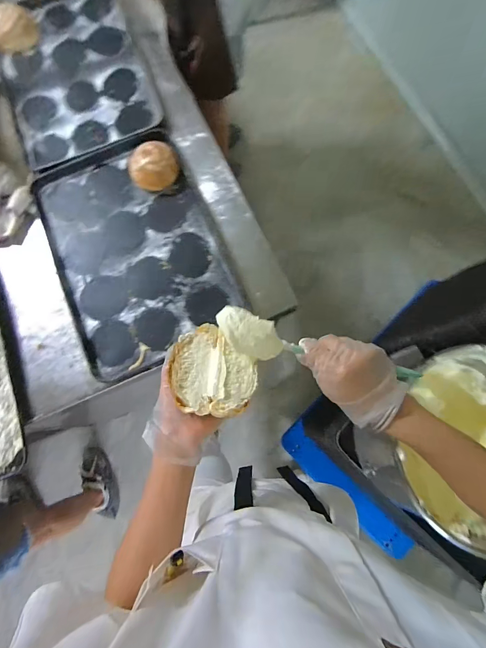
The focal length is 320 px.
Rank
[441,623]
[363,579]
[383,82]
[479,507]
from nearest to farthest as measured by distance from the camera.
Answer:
[441,623] < [363,579] < [479,507] < [383,82]

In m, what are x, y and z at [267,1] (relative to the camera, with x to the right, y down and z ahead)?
(0.133, -1.816, 1.967)

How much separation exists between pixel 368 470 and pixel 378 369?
436mm

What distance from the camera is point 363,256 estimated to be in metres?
1.622

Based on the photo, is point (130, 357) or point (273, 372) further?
point (273, 372)

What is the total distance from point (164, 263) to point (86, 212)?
256 mm

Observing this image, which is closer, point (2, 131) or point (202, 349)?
point (202, 349)

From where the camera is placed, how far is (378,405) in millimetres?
384

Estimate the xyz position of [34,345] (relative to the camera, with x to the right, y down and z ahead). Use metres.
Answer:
(-0.494, 0.053, 0.747)

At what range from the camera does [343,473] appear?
1.149 meters

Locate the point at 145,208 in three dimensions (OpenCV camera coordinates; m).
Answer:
(-0.255, -0.295, 0.849)

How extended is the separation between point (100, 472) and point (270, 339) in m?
1.263

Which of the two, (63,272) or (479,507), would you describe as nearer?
(479,507)

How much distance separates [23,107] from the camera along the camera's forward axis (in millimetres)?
922

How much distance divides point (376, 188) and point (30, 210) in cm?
149.0

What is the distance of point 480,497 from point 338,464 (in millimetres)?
849

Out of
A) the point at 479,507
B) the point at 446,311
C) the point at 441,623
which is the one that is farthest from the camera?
the point at 446,311

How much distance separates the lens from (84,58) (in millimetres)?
953

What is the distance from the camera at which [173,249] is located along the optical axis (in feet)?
2.693

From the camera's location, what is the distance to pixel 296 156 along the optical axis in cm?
161.4

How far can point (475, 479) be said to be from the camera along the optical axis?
38.2 cm

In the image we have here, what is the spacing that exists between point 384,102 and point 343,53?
0.386 meters

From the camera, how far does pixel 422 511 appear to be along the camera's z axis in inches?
21.20
